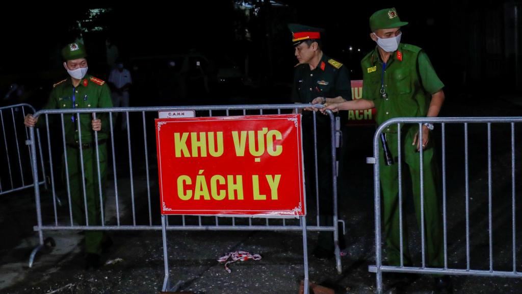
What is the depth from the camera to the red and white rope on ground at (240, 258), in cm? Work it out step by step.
Edges: (225, 270), (260, 255)
True span across the view ~ 34.8 cm
Span in pixels = sqrt((260 - 225)**2 + (270 - 255)**2) = 38 px
Focal length ~ 670 px
Depth = focal length * true span / span in pixels = 670 * 34.8 / 38 = 613.6 cm
